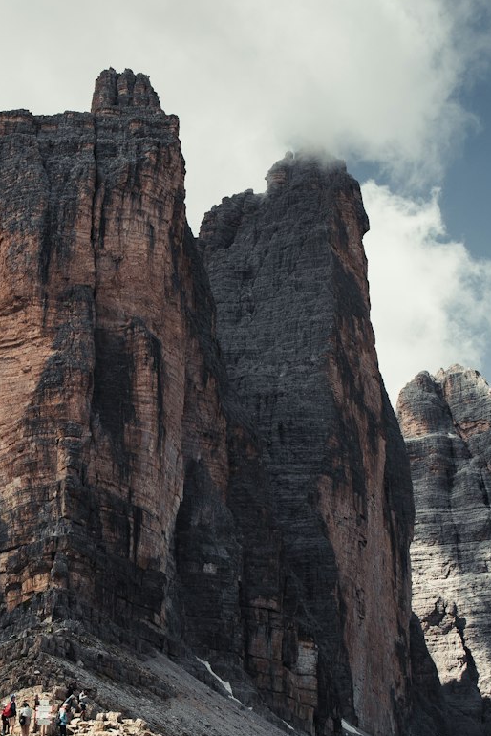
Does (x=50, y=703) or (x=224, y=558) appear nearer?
(x=50, y=703)

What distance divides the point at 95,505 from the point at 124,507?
2.13 m

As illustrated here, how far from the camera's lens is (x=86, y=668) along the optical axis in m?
38.5

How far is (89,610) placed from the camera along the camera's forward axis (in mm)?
43876

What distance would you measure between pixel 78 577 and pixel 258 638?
22436 millimetres

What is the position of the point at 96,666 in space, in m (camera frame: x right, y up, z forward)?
(-5.52, -11.04, 39.20)

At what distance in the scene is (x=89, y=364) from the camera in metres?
50.3

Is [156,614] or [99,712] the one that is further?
[156,614]

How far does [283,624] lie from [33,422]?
24281 millimetres

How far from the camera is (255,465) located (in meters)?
71.4

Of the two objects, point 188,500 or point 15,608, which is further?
point 188,500

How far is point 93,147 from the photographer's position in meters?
59.3

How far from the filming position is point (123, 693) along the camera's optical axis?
124ft

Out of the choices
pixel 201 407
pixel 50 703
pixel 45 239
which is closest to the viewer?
pixel 50 703

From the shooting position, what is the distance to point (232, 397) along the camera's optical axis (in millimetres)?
75865

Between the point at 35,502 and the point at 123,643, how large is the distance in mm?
7261

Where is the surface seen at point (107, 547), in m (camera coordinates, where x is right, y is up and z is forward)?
(-6.09, -7.90, 47.32)

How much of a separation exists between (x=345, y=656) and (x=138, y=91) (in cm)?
4015

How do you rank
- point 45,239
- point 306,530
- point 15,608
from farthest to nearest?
point 306,530, point 45,239, point 15,608

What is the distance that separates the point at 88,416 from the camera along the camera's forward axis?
49.1 m

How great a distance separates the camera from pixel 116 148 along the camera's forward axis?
195 ft

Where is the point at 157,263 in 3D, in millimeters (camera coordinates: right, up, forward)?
(-4619, 5382, 57088)

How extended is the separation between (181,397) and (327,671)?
2317 cm
